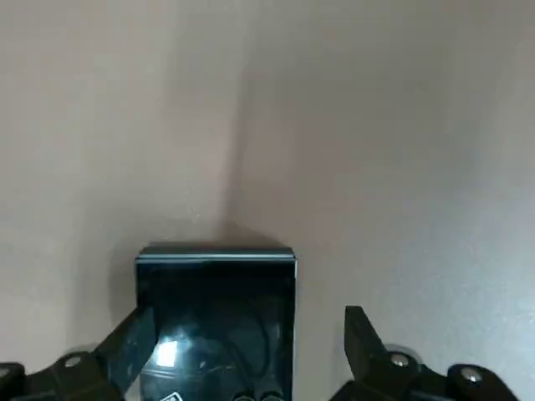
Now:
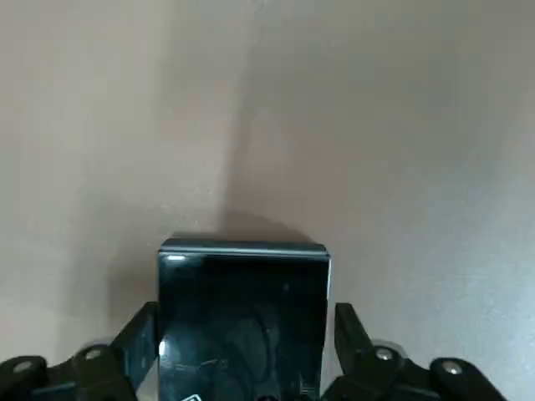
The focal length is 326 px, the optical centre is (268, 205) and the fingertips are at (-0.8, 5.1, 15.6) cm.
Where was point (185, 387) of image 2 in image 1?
[166, 386]
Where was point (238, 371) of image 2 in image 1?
[217, 369]
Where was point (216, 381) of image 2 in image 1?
[196, 379]
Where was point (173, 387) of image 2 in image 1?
[155, 386]
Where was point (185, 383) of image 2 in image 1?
[166, 382]
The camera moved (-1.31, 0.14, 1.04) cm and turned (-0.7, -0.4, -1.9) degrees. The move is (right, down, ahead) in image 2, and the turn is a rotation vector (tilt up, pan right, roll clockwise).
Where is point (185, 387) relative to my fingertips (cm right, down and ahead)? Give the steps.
In image 1: (166, 386)
Lens distortion: small
Without the rotation = (166, 386) rotated by (0.7, 0.4, 1.9) degrees = (163, 377)
Disparity in x = 163 - 185 = -22 px
Pixels from centre = 163 - 268 = -105 px
Depth = (focal length · move right - pixels from centre · move ahead) / disparity = (326 · (-1.31) - (-105) · 1.04) / (-22) = (-427.06 - (-109.2)) / (-22) = -317.86 / (-22) = 14.4 cm
Right of the camera = (x - centre x) · depth / focal length = (185 - 268) · 14.4 / 326 = -3.7 cm
Down from the camera = (y - centre y) · depth / focal length = (387 - 205) · 14.4 / 326 = 8.0 cm
Offset = (right, down, depth) - fingertips = (-3.7, 8.0, 14.4) - (-0.8, 5.1, 15.6) = (-2.9, 2.9, -1.2) cm
Between the fingers? no
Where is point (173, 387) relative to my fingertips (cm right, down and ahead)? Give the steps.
In image 1: (155, 386)
Lens distortion: small
Without the rotation = (155, 386) rotated by (0.7, 0.4, 1.9) degrees = (152, 377)
Disparity in x = 152 - 173 = -21 px
Pixels from centre = 152 - 268 = -116 px
Depth = (focal length · move right - pixels from centre · move ahead) / disparity = (326 · (-1.31) - (-116) · 1.04) / (-21) = (-427.06 - (-120.64)) / (-21) = -306.42 / (-21) = 14.6 cm
Right of the camera ≈ -4.3 cm
Down from the camera ≈ 8.3 cm
Offset = (right, down, depth) - fingertips = (-4.3, 8.3, 14.6) - (-0.8, 5.1, 15.6) = (-3.5, 3.2, -1.0) cm
Between the fingers? no
